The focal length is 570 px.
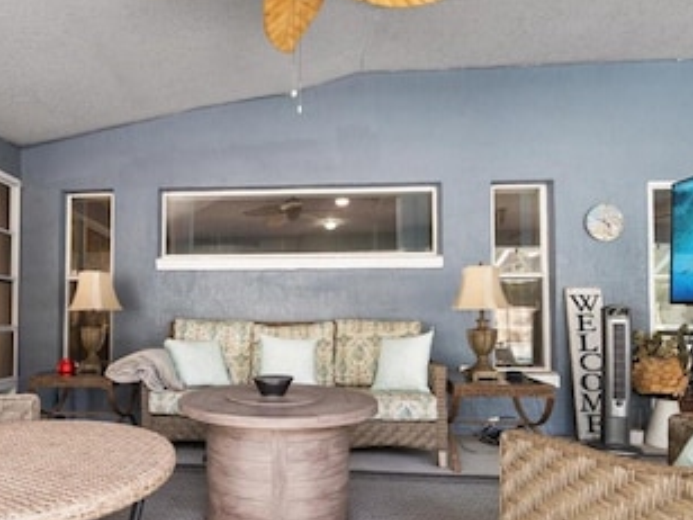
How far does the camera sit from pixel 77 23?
317 cm

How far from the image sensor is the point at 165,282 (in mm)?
4721

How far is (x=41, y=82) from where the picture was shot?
3714mm

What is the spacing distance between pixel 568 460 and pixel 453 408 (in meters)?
2.42

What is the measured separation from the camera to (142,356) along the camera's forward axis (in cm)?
372

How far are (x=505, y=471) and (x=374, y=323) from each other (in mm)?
2755

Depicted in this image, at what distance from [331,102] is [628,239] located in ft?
8.40

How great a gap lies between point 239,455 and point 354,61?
3398mm

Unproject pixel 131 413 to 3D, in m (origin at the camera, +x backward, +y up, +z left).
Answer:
(-4.32, -1.23, 1.75)

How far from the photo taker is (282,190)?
4.85 m

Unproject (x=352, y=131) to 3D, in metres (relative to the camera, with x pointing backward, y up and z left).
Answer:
(-4.89, 1.04, 0.01)

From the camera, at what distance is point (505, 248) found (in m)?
4.99

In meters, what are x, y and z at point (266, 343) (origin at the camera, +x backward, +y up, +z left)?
(-4.13, -0.62, 0.62)

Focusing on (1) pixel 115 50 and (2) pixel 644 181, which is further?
(2) pixel 644 181

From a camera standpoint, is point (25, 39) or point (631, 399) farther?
point (631, 399)

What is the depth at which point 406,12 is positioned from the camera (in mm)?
4081

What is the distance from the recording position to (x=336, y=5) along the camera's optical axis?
12.3 ft

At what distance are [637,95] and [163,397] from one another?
14.1 feet

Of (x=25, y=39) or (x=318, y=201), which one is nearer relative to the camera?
(x=25, y=39)

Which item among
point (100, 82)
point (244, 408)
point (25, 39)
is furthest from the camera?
point (100, 82)

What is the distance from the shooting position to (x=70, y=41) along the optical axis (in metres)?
3.34

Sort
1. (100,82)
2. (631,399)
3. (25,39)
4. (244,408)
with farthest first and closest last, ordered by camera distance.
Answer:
(631,399)
(100,82)
(25,39)
(244,408)

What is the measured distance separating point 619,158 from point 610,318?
1.32m
